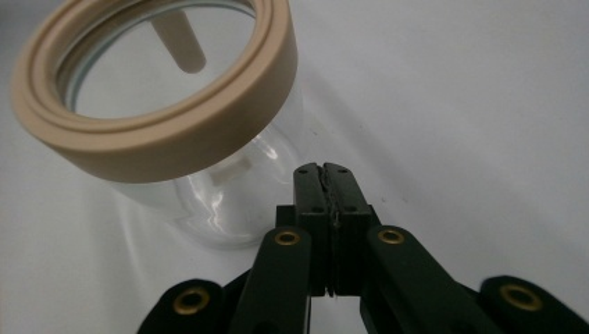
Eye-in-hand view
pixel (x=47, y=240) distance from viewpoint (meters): 0.164
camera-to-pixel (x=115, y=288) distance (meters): 0.147
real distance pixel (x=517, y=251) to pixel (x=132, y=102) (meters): 0.236
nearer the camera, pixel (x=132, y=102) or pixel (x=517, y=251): pixel (x=517, y=251)
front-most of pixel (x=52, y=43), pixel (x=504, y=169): pixel (x=52, y=43)
